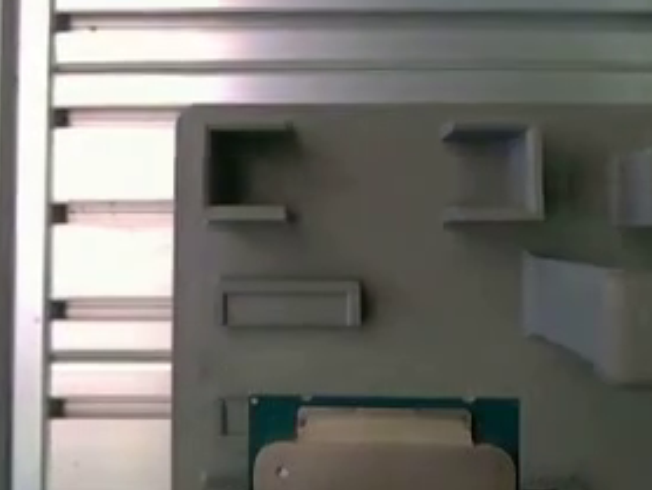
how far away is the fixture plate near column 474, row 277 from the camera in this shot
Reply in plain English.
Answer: The fixture plate near column 474, row 277 sits about 14.9 inches away.
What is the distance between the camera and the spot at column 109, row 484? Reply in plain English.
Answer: Looks like 15.3 inches.
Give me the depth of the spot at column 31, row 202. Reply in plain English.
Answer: That's 15.2 inches.
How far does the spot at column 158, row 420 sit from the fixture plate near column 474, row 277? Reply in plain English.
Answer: The distance is about 5.6 inches.
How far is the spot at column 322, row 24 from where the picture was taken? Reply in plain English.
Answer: 15.1 inches, roughly.
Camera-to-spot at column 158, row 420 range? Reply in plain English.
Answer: I'd estimate 15.2 inches.
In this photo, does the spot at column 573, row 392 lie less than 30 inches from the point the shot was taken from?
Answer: yep
